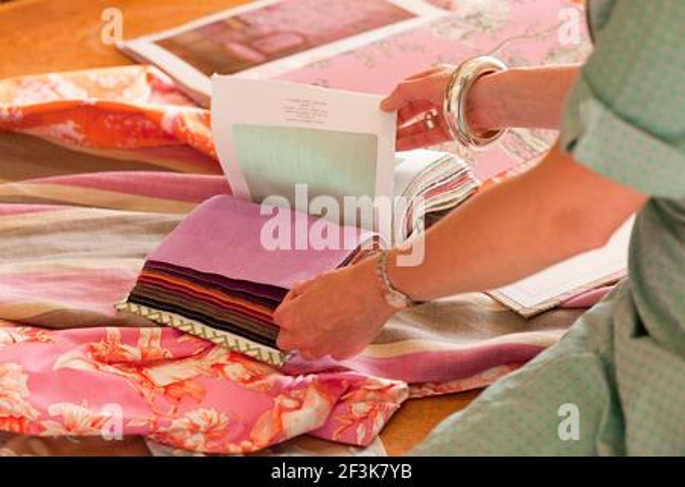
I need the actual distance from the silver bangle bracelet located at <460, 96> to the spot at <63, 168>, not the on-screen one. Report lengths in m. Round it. 0.5
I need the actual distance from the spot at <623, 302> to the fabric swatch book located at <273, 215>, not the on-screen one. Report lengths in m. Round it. 0.4
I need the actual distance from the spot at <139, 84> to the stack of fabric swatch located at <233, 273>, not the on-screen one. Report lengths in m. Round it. 0.5
